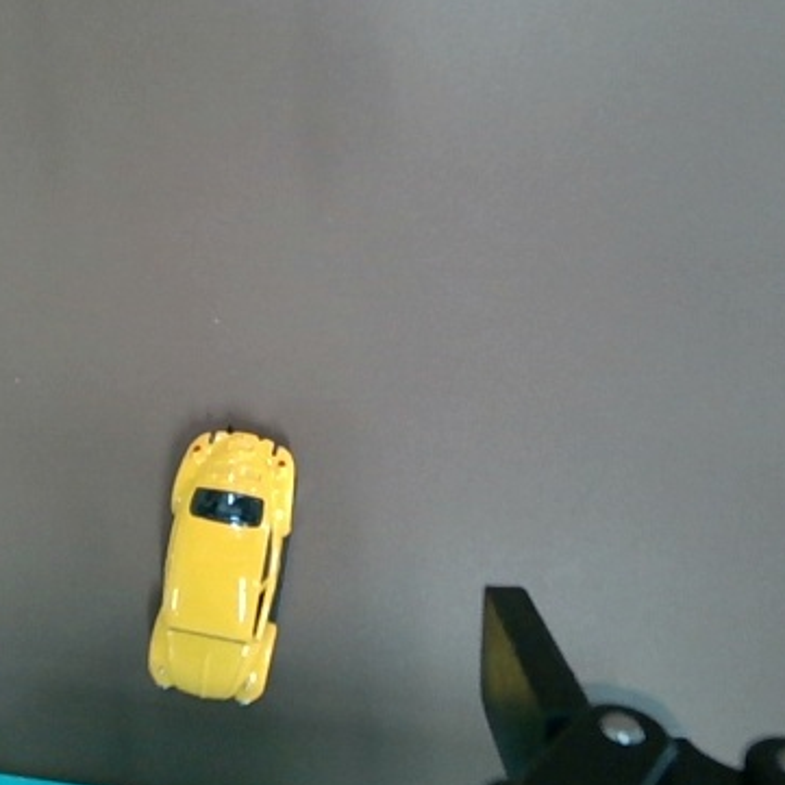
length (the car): 0.104 metres
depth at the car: 0.304 metres
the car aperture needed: 0.043 metres
